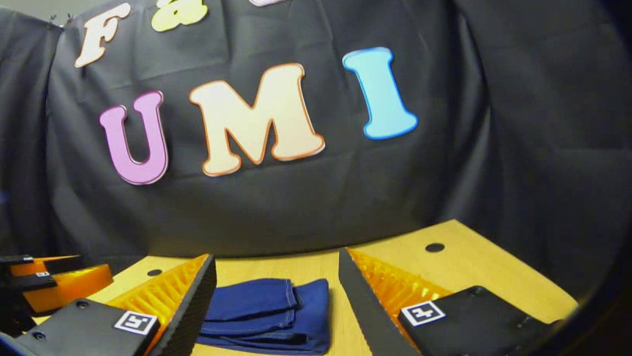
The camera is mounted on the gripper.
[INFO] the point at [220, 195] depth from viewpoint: 68.4 cm
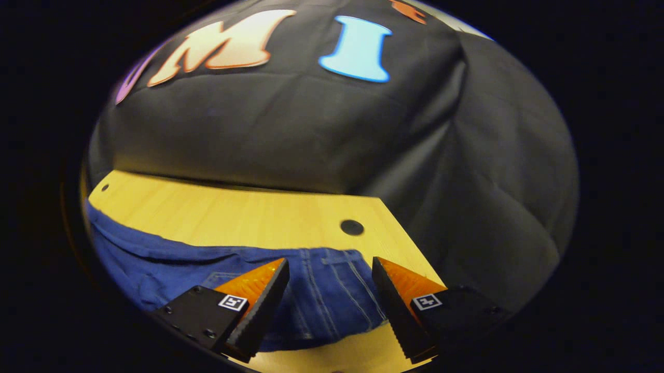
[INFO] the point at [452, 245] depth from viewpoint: 49.5 cm
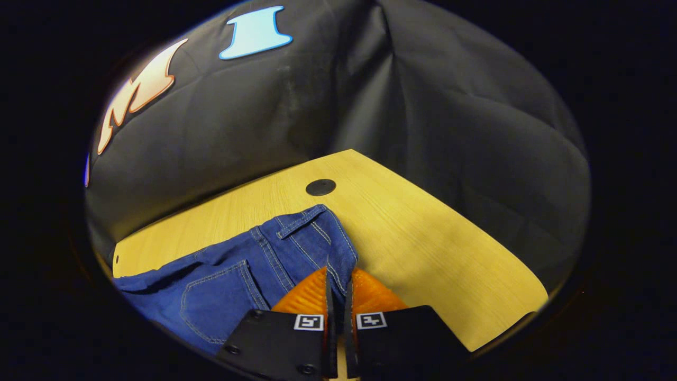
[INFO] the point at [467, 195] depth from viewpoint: 47.5 cm
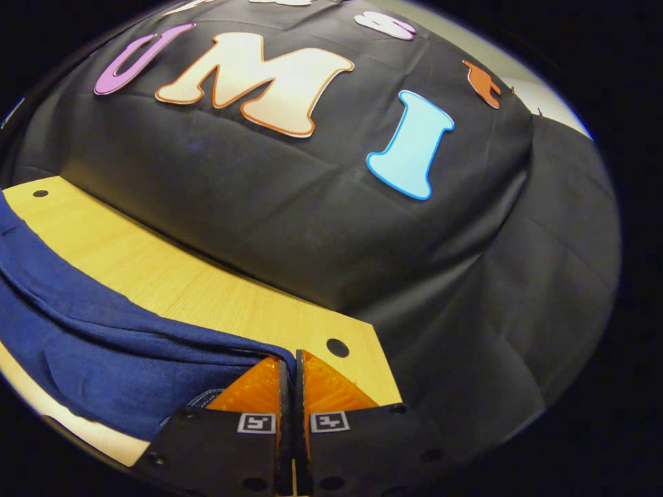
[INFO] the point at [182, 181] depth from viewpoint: 33.7 cm
